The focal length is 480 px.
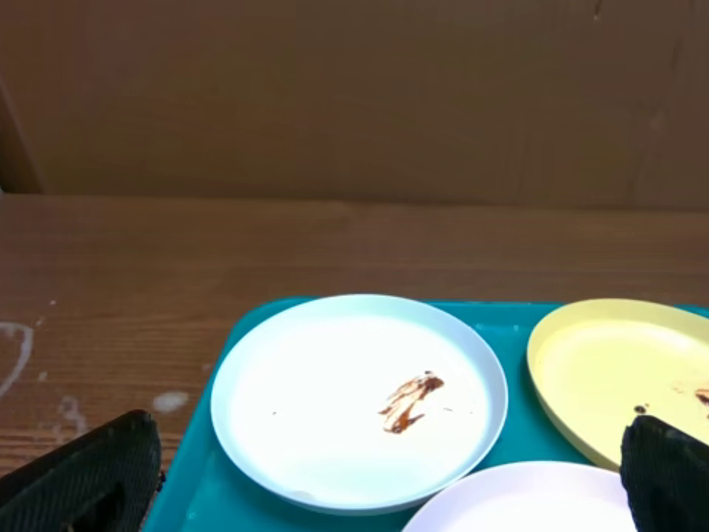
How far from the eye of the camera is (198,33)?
1.837 ft

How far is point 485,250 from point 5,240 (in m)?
0.521

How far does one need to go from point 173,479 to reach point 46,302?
26.1cm

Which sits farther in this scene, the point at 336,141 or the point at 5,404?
the point at 336,141

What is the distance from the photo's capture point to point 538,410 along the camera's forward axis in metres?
0.310

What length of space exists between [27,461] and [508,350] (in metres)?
0.321

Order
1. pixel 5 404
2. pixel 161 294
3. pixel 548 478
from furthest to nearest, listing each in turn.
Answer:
pixel 161 294, pixel 5 404, pixel 548 478

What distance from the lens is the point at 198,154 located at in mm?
638

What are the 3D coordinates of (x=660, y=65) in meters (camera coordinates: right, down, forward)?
(0.343, -0.224, 0.508)

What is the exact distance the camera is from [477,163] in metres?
0.590

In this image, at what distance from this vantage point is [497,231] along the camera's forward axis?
1.806 ft

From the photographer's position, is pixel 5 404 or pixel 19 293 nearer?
pixel 5 404

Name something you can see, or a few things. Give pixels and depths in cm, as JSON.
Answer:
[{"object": "plain cardboard wall", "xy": [359, 89], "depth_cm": 56.2}]

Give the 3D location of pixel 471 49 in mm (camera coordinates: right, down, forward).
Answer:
(131, -240, 522)

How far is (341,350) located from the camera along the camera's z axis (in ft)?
1.184

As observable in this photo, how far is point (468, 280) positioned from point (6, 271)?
44.7 cm

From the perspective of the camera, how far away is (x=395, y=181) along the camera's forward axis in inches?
24.24

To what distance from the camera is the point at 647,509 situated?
0.271 feet
